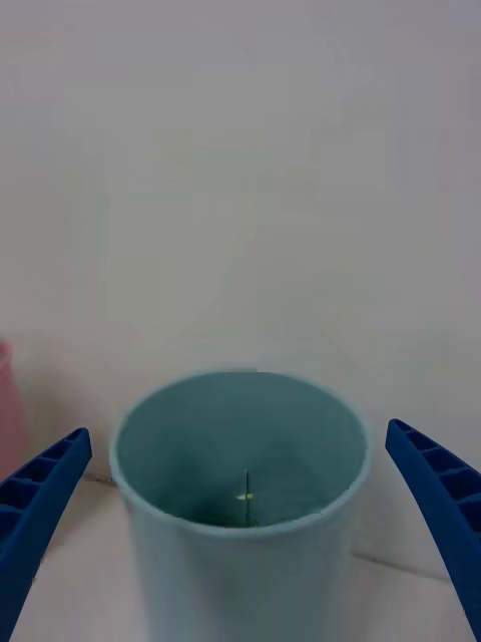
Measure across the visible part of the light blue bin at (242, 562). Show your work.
True size ≈ 12.8 cm
Opposite edges: (125, 506), (356, 506)
Size in pixels = 356 - 125 = 231 px
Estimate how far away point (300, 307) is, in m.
0.341
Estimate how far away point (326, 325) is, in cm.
33.8
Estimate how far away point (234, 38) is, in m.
0.289
